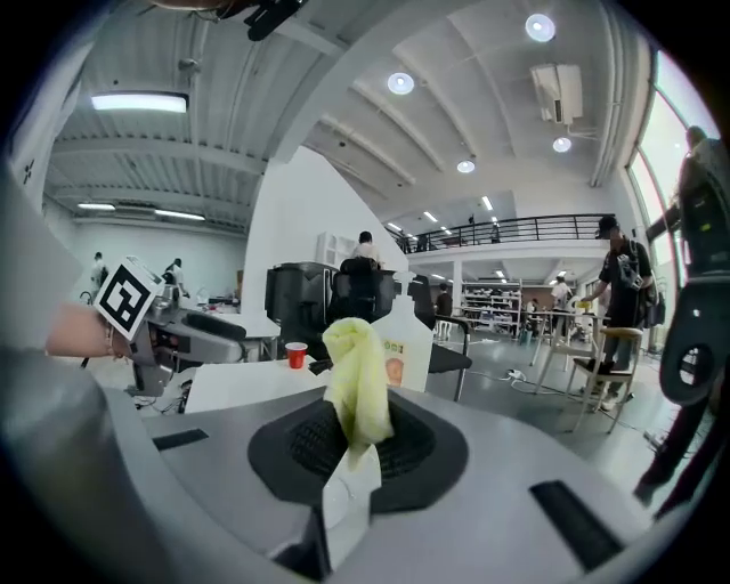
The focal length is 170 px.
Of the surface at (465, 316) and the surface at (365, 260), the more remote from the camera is the surface at (465, 316).
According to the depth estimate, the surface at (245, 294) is 1.6 metres from the camera.
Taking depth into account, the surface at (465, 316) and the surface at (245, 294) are 5.6 metres apart.
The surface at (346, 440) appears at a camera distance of 0.1 metres.
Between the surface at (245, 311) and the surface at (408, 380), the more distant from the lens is the surface at (245, 311).
